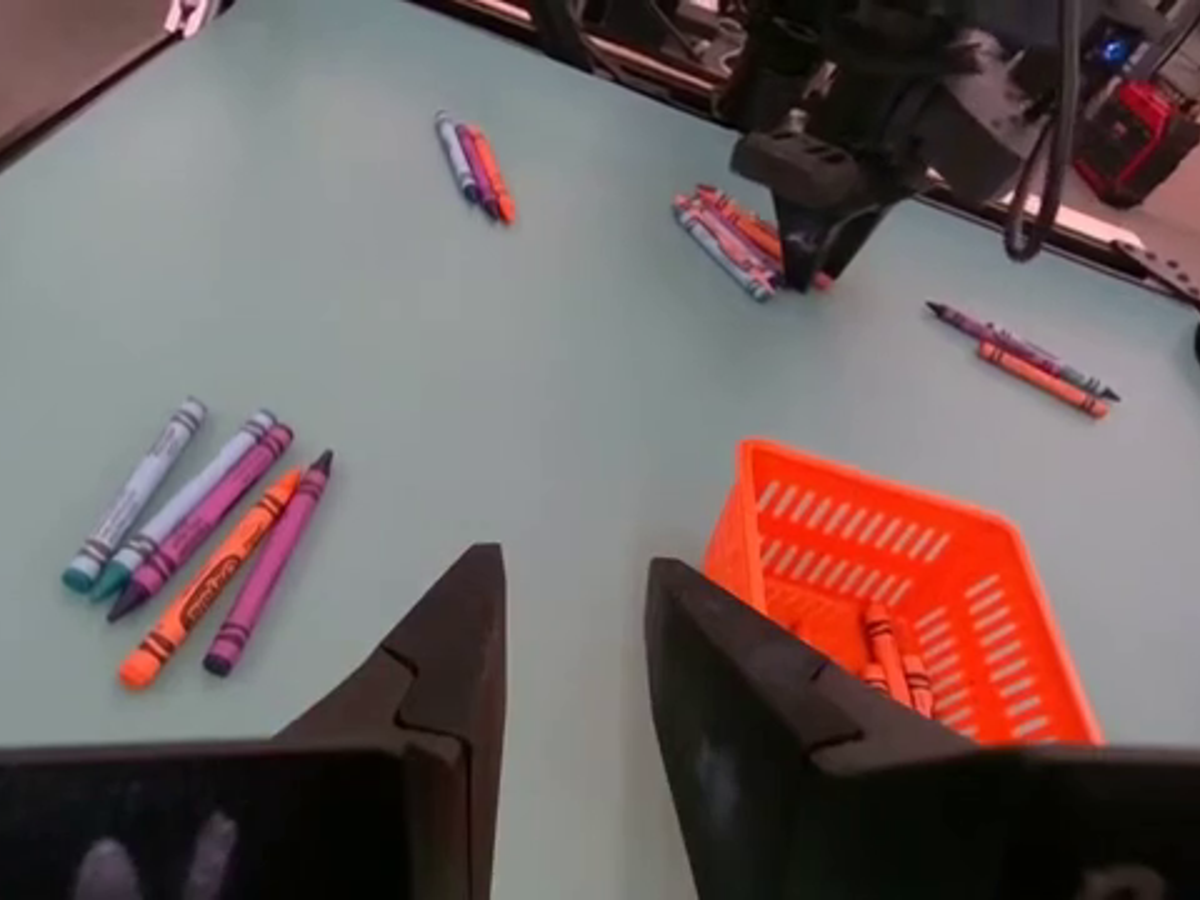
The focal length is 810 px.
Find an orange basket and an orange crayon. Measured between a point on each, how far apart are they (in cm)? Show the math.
Orange basket: pixel (836, 541), depth: about 30.7 cm
Orange crayon: pixel (141, 666), depth: about 22.8 cm
Gap in the image plane: about 22.9 cm
Depth gap = 30.7 - 22.8 = 7.9 cm
Straight-line distance = sqrt(gap in the image plane^2 + depth gap^2) = sqrt(22.9^2 + 7.9^2) = 24.2 cm
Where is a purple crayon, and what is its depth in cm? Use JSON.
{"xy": [241, 621], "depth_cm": 24.4}
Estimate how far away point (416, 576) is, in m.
0.279
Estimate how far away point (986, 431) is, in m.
0.439
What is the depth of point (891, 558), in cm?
30.9
